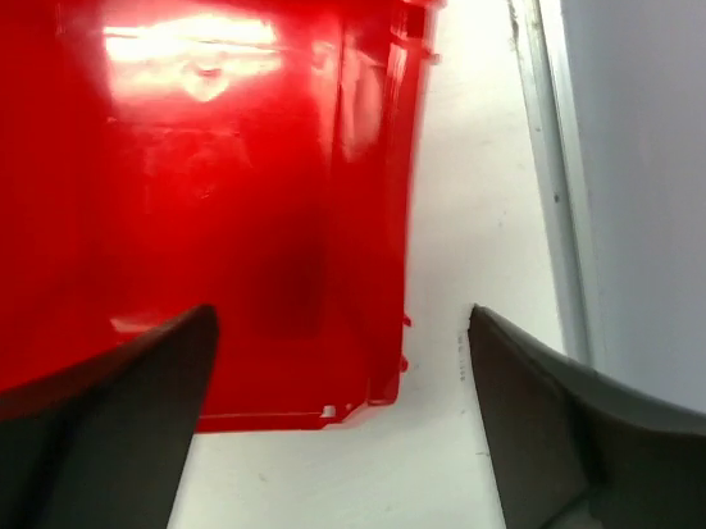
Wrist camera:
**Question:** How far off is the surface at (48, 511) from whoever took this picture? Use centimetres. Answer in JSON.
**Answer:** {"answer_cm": 7.3}

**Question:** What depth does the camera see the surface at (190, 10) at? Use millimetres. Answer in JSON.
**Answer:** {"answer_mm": 184}

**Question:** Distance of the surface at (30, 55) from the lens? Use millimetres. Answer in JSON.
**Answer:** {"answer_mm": 174}

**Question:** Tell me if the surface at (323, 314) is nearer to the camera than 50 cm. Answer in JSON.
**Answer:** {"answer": true}

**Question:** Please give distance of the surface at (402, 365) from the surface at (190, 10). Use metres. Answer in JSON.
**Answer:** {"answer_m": 0.172}

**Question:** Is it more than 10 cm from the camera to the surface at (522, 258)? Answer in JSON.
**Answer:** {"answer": true}

